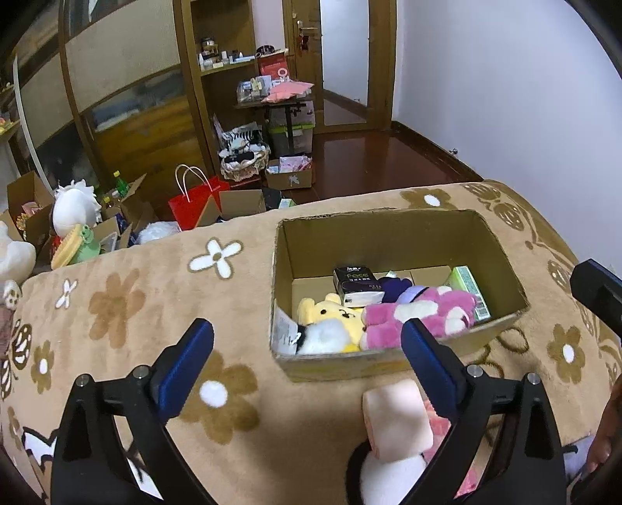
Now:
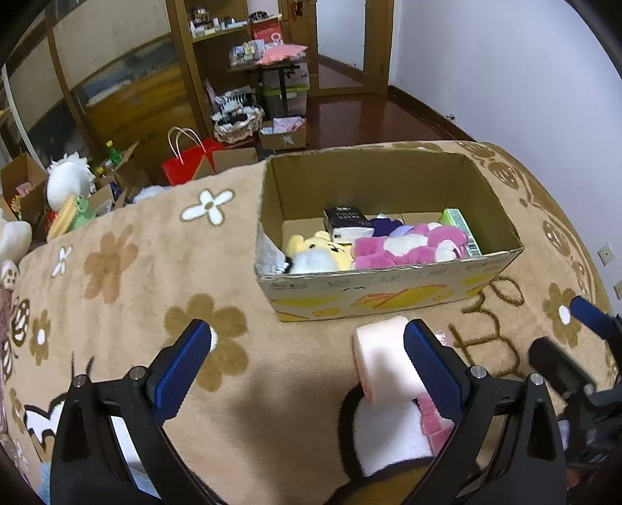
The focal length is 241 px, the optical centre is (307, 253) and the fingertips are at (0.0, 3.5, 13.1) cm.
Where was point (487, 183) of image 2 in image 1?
[497, 241]
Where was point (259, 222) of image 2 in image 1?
[273, 297]
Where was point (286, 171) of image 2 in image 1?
[298, 234]
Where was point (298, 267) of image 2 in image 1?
[311, 341]
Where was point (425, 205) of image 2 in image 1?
[434, 261]
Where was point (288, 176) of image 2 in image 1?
[299, 239]
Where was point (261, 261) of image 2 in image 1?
[276, 337]
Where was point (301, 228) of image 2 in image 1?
[311, 288]
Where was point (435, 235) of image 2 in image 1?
[445, 302]
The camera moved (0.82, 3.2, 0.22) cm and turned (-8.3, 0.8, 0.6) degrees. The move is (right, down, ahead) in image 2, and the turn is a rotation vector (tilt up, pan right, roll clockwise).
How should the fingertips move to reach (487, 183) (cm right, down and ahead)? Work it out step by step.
Match in image 1: (497, 241)
Lens distortion: too large to triangulate
Depth ≈ 20.2 cm
Right of the camera ≈ 19.8 cm
Down from the camera ≈ -7.8 cm
Offset = (right, down, depth) − fingertips = (19.8, -7.8, 20.2) − (0.0, 3.5, 13.1) = (19.8, -11.3, 7.1) cm
Between the fingers? no
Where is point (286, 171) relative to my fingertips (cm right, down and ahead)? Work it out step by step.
Match in image 1: (298, 234)
Lens distortion: too large to triangulate
Depth ≈ 25.2 cm
Right of the camera ≈ -2.3 cm
Down from the camera ≈ -9.1 cm
Offset = (right, down, depth) − fingertips = (-2.3, -9.1, 25.2) − (0.0, 3.5, 13.1) = (-2.3, -12.6, 12.1) cm
Between the fingers? no
